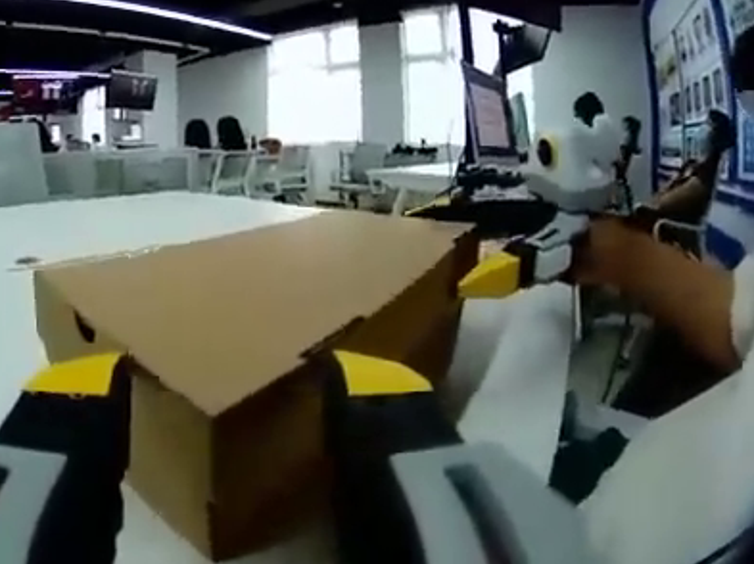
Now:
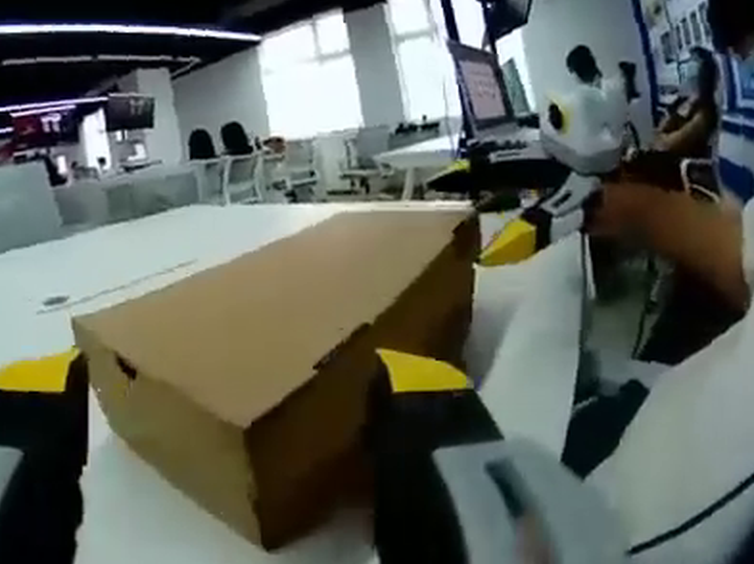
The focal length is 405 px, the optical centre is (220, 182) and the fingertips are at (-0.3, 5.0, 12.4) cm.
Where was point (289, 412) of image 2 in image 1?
[263, 405]
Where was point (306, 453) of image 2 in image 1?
[276, 454]
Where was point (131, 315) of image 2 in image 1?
[99, 277]
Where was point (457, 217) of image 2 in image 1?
[459, 228]
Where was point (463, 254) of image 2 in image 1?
[460, 266]
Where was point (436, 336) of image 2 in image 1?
[423, 353]
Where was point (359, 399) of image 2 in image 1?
[319, 403]
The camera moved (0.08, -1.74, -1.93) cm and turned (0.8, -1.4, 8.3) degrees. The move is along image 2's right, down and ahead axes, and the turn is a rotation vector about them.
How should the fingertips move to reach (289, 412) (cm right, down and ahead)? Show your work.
In image 1: (263, 405)
Lens distortion: too large to triangulate
Estimated depth ≈ 12.7 cm
Right of the camera ≈ 2.5 cm
Down from the camera ≈ 8.3 cm
From the fingertips = (right, down, depth) − fingertips = (2.5, 8.3, 12.7) − (-0.3, 5.0, 12.4) = (2.8, 3.3, 0.3) cm
Between the fingers? no
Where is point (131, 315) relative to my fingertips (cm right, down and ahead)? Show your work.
In image 1: (99, 277)
Lens distortion: too large to triangulate
Estimated depth ≈ 22.3 cm
Right of the camera ≈ -5.2 cm
Down from the camera ≈ 7.8 cm
From the fingertips = (right, down, depth) − fingertips = (-5.2, 7.8, 22.3) − (-0.3, 5.0, 12.4) = (-4.9, 2.8, 9.9) cm
Between the fingers? no
